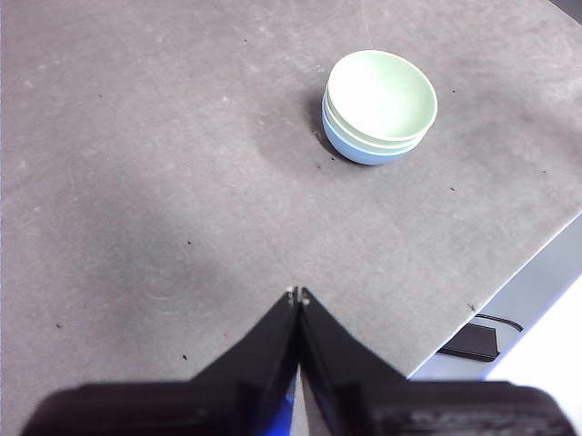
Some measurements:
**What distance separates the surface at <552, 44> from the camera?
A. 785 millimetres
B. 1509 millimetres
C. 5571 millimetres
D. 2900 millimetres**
A

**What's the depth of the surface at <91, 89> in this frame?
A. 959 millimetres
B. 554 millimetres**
B

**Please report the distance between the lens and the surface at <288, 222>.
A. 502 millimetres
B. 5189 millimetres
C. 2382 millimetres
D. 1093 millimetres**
A

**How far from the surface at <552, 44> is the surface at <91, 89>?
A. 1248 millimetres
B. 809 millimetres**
B

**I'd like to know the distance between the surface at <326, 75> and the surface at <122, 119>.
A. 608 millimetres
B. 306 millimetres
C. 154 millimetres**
B

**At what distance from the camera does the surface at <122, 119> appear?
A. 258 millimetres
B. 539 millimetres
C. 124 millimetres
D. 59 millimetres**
B

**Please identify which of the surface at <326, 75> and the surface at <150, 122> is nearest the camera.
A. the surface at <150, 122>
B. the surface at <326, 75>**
A

